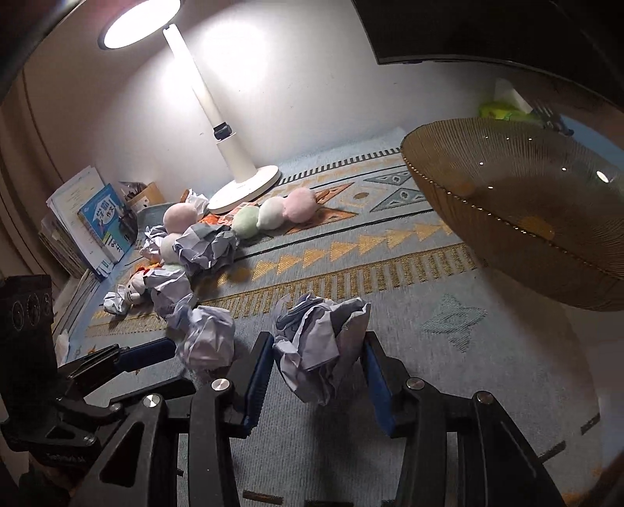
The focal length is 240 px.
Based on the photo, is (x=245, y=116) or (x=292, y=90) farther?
(x=245, y=116)

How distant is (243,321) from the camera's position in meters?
0.196

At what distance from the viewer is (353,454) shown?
0.098 m

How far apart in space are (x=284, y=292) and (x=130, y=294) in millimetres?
249

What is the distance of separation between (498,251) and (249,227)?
254 millimetres

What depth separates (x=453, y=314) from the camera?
0.133m

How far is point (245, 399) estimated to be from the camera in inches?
2.83

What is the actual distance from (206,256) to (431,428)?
0.837ft

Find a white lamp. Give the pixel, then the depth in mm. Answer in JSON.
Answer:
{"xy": [238, 171], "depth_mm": 434}

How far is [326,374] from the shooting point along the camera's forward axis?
10.1 cm

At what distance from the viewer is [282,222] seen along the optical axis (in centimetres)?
27.4

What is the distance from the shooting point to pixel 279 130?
0.437 m

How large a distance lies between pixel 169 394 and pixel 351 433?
10.6 cm

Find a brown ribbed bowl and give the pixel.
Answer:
(507, 218)

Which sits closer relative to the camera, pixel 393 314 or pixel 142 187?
pixel 393 314

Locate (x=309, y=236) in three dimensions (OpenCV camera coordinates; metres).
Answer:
(-0.005, -0.041, 0.250)

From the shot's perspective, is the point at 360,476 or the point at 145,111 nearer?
the point at 360,476

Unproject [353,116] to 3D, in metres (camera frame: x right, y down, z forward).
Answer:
(0.079, -0.323, 0.406)

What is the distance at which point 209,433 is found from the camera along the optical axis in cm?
5.3
